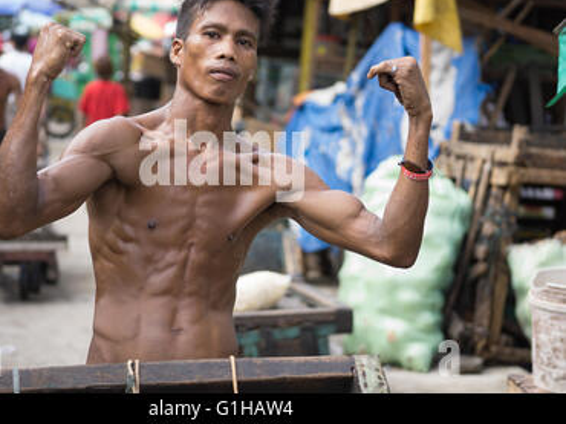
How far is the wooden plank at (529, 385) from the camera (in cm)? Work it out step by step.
Endpoints: (507, 390), (550, 391)
Real span ≈ 21.3 cm
Apparent span = √((550 − 507)² + (391 − 390)²) = 43 px
Focal length ≈ 930 px
Distance from the camera = focal length × real span ÷ apparent span = 930 × 21.3 ÷ 43 = 460.7 cm
